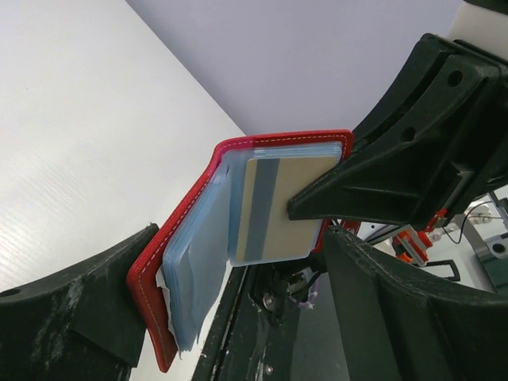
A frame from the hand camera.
- fingertips to the wallet seen at (230, 218) (cm): 3.6
